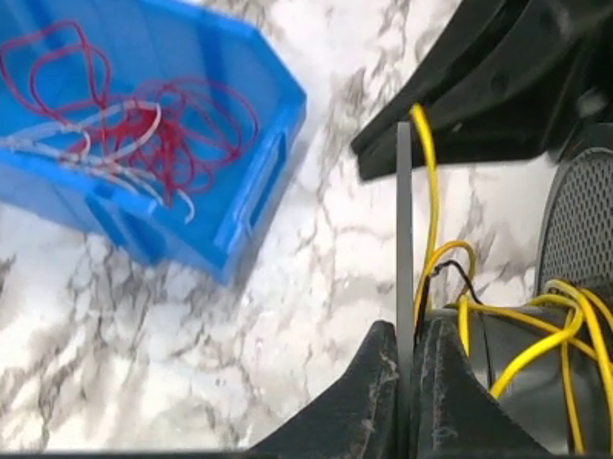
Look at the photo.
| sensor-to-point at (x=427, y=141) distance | 10.3 inches. |
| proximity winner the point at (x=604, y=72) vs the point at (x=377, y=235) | The point at (x=604, y=72). |
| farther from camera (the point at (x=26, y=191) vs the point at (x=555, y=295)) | The point at (x=26, y=191). |
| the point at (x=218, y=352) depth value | 19.3 inches. |
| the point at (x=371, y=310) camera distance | 19.7 inches. |
